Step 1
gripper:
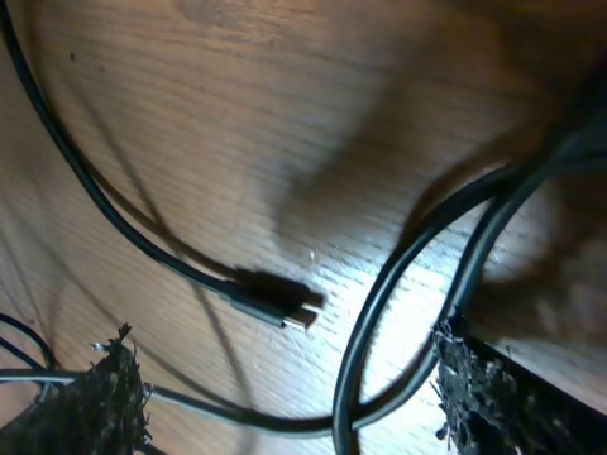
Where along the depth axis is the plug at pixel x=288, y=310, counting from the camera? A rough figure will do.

~13cm

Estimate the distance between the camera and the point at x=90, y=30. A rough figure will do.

~12cm

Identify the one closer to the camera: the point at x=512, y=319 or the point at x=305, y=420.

The point at x=512, y=319

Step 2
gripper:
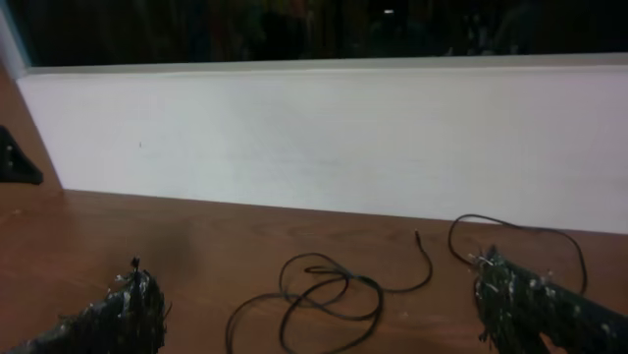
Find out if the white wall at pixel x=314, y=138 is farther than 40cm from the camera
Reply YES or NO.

YES

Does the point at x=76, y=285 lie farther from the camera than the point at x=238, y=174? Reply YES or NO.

NO

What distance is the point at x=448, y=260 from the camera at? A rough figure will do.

~67cm

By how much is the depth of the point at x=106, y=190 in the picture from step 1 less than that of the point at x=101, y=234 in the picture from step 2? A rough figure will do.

65cm

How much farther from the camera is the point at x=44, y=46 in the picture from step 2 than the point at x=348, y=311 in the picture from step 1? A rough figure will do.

77cm

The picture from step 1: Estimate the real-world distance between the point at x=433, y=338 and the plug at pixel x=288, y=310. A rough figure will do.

~4cm

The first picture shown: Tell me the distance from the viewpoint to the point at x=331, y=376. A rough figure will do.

~13cm

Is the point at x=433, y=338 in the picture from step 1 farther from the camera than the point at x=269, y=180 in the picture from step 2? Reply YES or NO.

NO

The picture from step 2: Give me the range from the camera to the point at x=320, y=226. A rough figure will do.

~79cm

